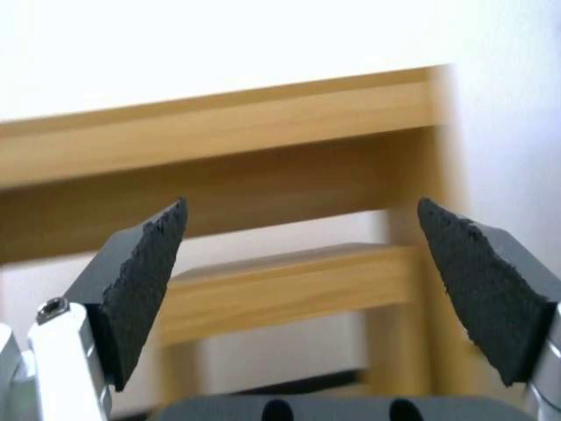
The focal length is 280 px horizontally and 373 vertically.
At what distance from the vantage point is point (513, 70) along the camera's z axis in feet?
4.255

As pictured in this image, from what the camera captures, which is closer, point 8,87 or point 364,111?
point 364,111

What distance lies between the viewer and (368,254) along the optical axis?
0.650 meters

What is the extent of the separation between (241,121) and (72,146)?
13.74 inches

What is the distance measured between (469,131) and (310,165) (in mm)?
895

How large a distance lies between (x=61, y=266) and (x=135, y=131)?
31.04 inches

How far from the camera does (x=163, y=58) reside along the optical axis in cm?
123.1

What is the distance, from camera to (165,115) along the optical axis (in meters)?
0.593

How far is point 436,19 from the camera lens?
4.279 ft

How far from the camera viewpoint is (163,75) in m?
1.231

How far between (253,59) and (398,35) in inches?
26.58

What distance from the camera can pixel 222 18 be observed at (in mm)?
1248

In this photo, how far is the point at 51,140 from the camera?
0.574 m

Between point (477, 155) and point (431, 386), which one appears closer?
point (431, 386)

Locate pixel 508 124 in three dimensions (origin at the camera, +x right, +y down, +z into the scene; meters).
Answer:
(1.047, -0.297, 1.290)

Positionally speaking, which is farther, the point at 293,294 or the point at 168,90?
the point at 168,90

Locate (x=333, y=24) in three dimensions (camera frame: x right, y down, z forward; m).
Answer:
(0.233, -0.628, 1.268)

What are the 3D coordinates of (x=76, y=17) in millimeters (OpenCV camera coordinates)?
(-887, -627, 1213)

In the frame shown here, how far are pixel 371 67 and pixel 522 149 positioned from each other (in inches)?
29.55

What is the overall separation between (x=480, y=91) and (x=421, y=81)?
932mm

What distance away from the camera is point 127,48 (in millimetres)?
1220
